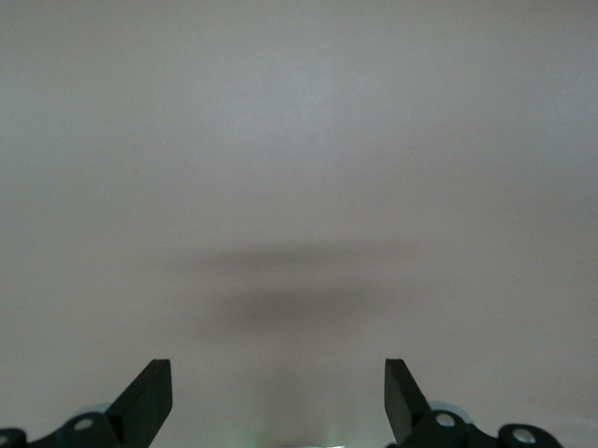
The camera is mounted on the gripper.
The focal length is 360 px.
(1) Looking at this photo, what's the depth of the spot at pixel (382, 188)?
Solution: The camera is 589 mm from the spot at pixel (382, 188).
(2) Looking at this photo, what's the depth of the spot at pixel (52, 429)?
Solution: The camera is 657 mm from the spot at pixel (52, 429).
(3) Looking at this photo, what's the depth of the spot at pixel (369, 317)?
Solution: The camera is 631 mm from the spot at pixel (369, 317).
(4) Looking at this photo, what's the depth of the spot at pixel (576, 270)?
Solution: The camera is 619 mm from the spot at pixel (576, 270).
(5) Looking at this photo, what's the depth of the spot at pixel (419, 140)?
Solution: The camera is 573 mm from the spot at pixel (419, 140).
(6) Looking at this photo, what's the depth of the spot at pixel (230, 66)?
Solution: The camera is 545 mm from the spot at pixel (230, 66).
